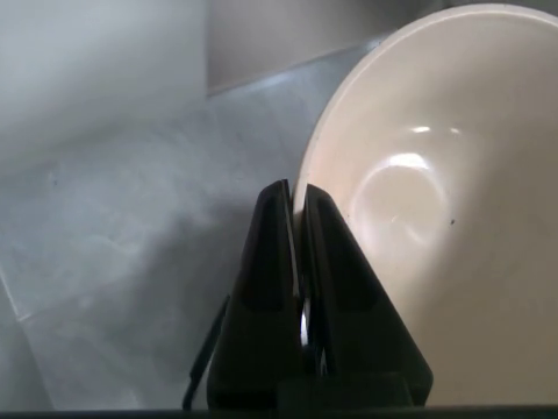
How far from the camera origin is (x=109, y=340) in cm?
65.3

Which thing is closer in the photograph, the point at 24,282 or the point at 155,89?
the point at 155,89

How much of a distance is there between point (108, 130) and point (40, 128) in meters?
0.108

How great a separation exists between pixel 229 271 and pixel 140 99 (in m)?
0.369

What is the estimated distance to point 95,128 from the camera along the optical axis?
478mm

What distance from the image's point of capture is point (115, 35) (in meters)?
0.282

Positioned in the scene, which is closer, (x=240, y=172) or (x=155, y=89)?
(x=155, y=89)

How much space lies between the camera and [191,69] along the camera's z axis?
1.342 ft

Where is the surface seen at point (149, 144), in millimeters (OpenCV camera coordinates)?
(-235, -117, 673)

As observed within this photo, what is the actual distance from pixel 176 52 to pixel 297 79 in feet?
1.281

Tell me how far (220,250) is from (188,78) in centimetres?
34.8

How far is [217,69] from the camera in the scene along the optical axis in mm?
543

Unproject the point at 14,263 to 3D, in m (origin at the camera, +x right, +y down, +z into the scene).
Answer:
(-0.455, 0.093, 0.624)

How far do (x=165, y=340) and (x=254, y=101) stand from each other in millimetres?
467

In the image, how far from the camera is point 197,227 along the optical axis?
68.9 centimetres

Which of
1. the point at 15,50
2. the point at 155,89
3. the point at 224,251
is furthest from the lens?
the point at 224,251

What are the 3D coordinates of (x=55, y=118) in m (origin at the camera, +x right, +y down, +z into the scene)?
(-0.241, -0.098, 0.395)

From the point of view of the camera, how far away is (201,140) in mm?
691

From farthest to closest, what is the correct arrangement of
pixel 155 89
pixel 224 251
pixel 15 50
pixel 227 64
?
pixel 224 251, pixel 227 64, pixel 155 89, pixel 15 50

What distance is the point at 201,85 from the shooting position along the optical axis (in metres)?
0.481

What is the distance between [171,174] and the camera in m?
0.682

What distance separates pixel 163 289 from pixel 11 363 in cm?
25.6

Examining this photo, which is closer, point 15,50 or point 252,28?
point 15,50
